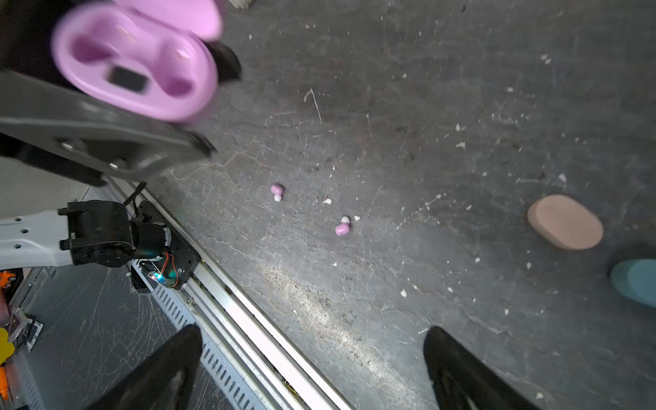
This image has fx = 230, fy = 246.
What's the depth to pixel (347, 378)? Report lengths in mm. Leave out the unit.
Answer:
308
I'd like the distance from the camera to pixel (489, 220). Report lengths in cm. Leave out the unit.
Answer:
28.8
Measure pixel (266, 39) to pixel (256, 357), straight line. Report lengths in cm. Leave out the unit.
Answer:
53.9
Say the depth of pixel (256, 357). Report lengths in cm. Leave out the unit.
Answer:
35.4
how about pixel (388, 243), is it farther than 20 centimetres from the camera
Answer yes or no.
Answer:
Yes.
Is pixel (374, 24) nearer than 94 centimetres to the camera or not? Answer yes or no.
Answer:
Yes.
